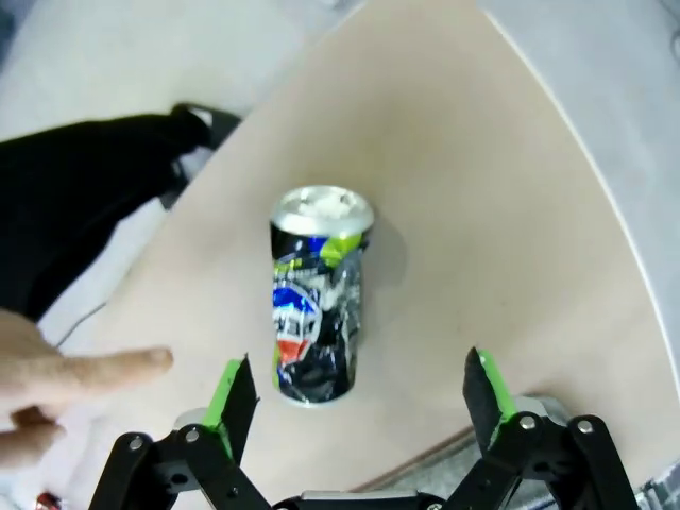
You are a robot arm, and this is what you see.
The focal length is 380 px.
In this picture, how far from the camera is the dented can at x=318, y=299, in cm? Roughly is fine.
19 cm

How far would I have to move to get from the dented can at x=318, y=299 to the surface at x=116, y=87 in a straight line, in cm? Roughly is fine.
123 cm

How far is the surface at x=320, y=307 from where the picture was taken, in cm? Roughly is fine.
19 cm

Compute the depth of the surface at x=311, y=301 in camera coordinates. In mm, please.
187 mm

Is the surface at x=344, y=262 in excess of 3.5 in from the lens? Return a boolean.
true

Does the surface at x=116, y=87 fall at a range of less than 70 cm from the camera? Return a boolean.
false

